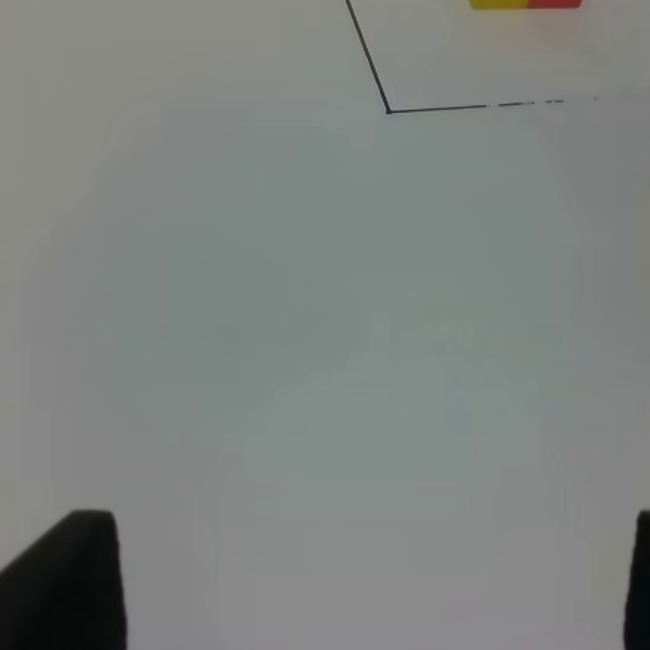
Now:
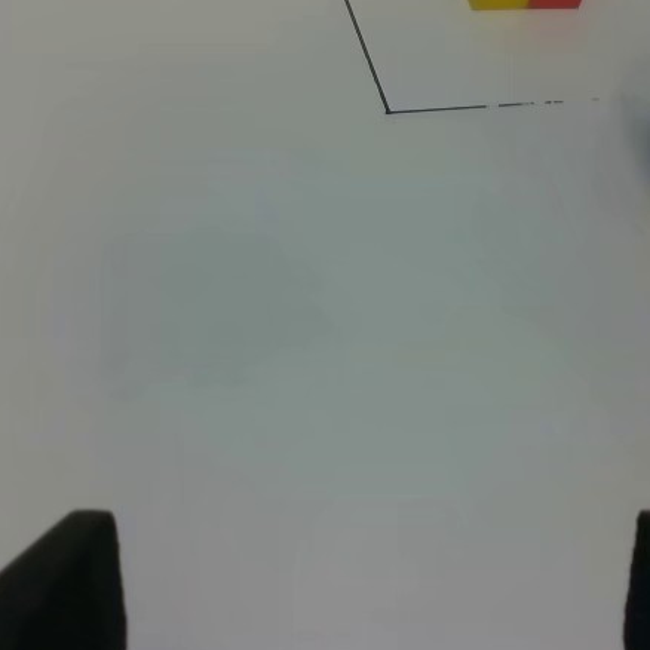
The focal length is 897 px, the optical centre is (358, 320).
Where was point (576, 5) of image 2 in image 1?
[577, 4]
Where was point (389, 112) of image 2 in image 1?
[390, 111]
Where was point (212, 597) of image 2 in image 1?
[215, 596]
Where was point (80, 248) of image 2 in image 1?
[82, 248]
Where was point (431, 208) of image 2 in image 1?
[432, 207]
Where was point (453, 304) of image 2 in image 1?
[454, 303]
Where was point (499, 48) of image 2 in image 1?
[500, 47]
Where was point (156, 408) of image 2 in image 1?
[158, 408]
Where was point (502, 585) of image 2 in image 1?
[504, 583]
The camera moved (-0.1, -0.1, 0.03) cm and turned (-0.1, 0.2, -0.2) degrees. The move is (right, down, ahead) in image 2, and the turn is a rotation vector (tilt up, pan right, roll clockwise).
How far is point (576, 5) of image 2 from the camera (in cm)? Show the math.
Match in image 1: (577, 4)
Lens distortion: small
Without the rotation = (577, 4) rotated by (0.1, -0.2, 0.2) degrees = (575, 3)
Disparity in y = 3 - 5 = -2 px, too small to triangulate
Depth by eye ≈ 59.4 cm
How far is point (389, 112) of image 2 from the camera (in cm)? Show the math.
Match in image 1: (390, 111)
Lens distortion: small
Without the rotation = (390, 111) rotated by (0.1, -0.2, 0.2) degrees = (388, 109)
Disparity in y = 109 - 112 = -3 px, too small to triangulate
Depth by eye ≈ 51.1 cm
